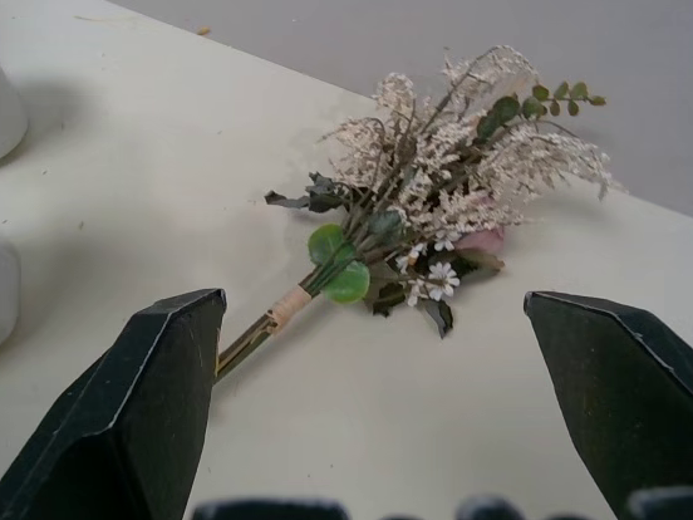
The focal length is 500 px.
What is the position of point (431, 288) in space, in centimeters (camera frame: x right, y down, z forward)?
(4.6, 1.5, 27.1)

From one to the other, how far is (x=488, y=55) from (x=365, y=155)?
0.307ft

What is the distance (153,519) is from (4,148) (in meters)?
0.31

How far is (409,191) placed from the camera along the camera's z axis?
254 mm

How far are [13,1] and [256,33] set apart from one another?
19.2cm

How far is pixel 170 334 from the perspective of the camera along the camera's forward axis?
2.90 inches

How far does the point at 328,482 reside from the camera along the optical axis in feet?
0.76

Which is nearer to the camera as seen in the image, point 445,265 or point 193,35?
point 445,265

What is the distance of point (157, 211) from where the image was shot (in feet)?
0.98

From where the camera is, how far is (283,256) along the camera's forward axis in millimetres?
293

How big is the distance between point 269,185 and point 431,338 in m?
0.14

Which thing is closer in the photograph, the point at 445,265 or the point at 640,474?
the point at 640,474

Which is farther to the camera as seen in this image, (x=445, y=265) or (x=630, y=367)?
(x=445, y=265)

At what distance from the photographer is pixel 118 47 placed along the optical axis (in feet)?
1.22

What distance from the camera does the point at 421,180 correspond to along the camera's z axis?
25.2 centimetres

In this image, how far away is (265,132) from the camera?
1.129 ft

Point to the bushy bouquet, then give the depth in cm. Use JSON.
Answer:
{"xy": [438, 205], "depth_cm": 25.9}

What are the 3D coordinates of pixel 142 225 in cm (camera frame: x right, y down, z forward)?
(-12.0, -2.1, 29.1)
